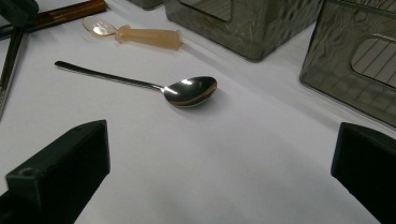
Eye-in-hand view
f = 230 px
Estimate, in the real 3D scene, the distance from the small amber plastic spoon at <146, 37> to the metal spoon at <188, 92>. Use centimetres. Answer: 10.8 cm
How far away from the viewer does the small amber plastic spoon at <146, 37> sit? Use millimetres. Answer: 260 mm
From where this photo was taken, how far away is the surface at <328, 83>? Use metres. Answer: 0.194 m
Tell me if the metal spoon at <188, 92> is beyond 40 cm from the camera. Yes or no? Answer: no
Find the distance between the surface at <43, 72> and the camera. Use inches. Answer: 9.6 in
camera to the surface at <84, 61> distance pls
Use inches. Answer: 9.9 in
